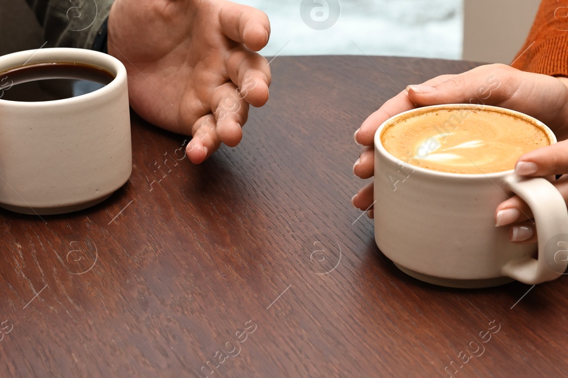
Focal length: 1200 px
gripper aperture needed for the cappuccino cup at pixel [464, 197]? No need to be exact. roughly 0.10 m
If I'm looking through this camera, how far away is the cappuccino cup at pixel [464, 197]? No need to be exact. roughly 0.59 m
